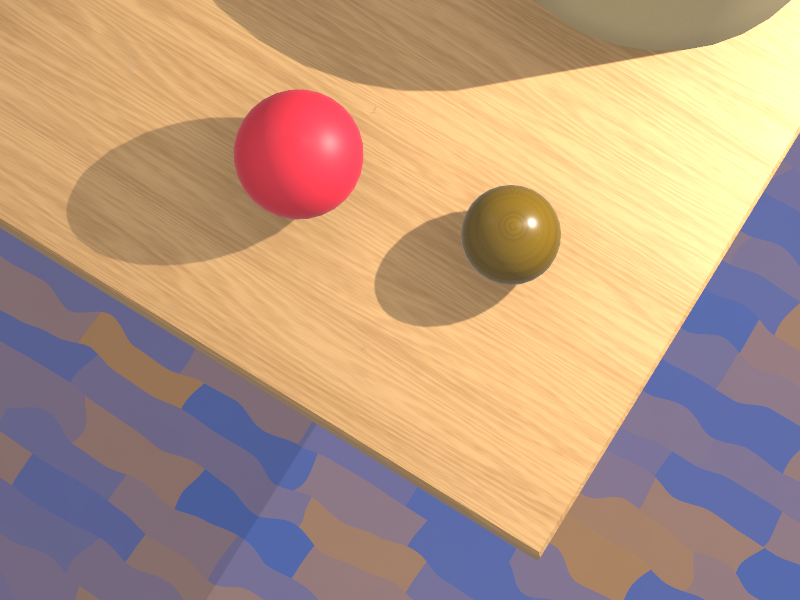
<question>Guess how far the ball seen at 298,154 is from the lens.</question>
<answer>1.37 m</answer>
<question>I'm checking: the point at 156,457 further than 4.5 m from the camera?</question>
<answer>no</answer>
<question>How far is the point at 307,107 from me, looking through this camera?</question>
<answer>1.38 m</answer>
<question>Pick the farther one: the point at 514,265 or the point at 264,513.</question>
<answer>the point at 264,513</answer>
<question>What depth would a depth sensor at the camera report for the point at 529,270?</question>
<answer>1.39 m</answer>
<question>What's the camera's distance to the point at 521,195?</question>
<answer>1.39 m</answer>
